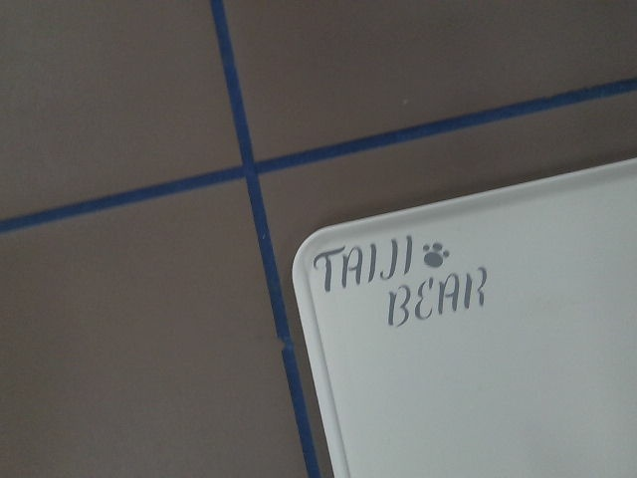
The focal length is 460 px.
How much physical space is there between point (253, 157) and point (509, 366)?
0.845 feet

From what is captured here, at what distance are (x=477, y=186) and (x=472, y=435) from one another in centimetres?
19.4

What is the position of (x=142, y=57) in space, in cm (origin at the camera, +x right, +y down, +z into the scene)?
(-13.8, -14.5, 36.2)

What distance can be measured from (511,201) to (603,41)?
14.2 cm

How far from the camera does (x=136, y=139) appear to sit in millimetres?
364

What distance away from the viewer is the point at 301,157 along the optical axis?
362 mm

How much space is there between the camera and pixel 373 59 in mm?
358

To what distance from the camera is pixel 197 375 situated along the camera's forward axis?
36.7cm

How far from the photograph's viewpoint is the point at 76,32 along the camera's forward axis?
36.3 centimetres

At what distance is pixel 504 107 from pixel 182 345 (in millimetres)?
312

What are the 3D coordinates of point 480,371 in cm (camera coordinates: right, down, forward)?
(12.5, 10.1, 36.0)

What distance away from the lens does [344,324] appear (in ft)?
1.186

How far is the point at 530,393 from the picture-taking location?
360 mm

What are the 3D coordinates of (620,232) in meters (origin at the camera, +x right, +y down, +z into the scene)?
(0.232, -0.007, 0.355)

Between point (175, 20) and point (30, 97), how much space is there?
0.429 feet

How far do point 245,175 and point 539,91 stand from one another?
0.237 meters

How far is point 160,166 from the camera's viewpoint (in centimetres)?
36.5

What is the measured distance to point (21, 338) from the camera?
37.0cm
